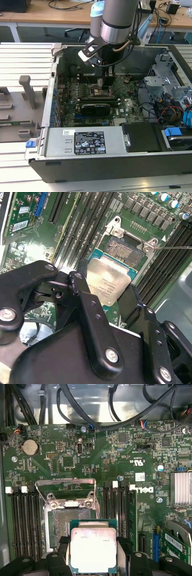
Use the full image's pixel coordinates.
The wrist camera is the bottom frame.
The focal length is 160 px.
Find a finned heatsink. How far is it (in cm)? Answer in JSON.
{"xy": [189, 488], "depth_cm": 21.2}
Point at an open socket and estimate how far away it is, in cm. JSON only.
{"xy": [61, 522], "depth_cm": 21.9}
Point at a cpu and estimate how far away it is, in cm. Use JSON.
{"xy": [93, 550], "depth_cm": 14.4}
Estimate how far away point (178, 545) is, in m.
0.169
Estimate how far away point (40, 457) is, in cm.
21.8
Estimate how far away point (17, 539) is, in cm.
22.3
